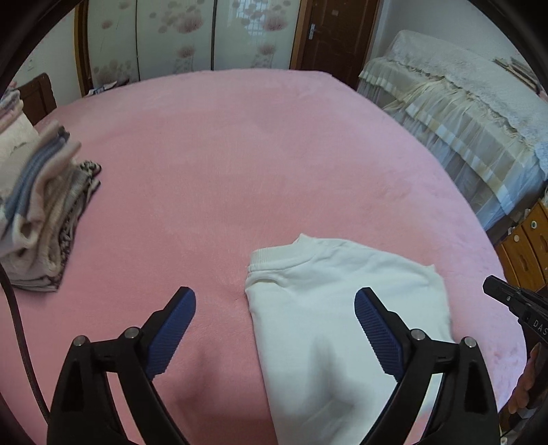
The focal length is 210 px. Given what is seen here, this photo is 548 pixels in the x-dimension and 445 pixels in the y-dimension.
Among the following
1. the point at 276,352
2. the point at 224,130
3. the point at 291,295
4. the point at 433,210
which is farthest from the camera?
the point at 224,130

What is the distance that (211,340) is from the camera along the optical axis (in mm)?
180

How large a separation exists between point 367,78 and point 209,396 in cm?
198.6

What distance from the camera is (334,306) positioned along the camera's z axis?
0.21m

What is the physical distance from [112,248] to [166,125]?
0.37m

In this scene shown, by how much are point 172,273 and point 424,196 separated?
472 millimetres

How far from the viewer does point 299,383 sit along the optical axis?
6.36 inches

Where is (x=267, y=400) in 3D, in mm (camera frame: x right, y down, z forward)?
(-5, 157, 151)

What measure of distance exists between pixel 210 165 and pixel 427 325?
0.41 m

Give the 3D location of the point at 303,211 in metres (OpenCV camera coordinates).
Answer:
(0.044, -0.030, 0.295)

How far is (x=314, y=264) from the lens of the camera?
9.51 inches

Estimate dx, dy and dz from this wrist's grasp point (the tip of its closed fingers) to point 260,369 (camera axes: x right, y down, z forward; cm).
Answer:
(-1.1, 9.6, 3.9)

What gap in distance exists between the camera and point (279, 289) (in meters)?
0.22

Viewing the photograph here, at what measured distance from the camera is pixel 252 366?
6.68 inches

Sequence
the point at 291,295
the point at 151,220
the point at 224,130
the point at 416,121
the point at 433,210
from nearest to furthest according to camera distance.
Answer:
the point at 291,295
the point at 151,220
the point at 433,210
the point at 224,130
the point at 416,121

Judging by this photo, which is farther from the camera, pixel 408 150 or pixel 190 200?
pixel 408 150

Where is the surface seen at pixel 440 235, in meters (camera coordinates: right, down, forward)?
(0.308, 0.006, 0.294)

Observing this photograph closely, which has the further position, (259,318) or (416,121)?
(416,121)

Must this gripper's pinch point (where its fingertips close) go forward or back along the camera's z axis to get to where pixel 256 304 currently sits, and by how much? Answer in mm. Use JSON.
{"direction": "forward", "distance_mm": 77}

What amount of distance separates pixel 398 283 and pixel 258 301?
0.585 ft

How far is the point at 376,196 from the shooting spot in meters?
0.33

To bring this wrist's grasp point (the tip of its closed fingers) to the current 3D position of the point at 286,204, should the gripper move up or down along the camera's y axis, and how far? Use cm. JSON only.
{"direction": "up", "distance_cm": 7.5}

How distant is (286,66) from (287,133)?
1.67 metres

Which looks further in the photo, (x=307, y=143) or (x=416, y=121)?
(x=416, y=121)

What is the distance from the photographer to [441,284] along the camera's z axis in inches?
9.05

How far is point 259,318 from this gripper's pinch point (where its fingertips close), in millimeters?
88

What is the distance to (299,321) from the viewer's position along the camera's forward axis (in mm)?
201
